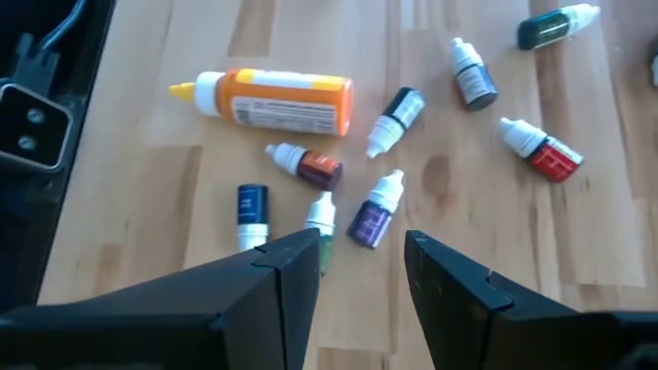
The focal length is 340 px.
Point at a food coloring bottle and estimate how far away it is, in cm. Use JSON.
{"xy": [373, 217], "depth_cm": 18.6}
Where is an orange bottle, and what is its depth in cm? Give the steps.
Pixel: (284, 101)
Endpoints: (258, 127), (263, 70)
Size in the image = √((263 − 258)² + (127 − 70)²) = 57 px
Physical size ≈ 3.4 cm
Distance = focal length × physical size / size in the image = 340 × 3.4 / 57 = 20.3 cm
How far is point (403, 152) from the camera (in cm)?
21.2
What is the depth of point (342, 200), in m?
0.209
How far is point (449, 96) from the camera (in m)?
0.219
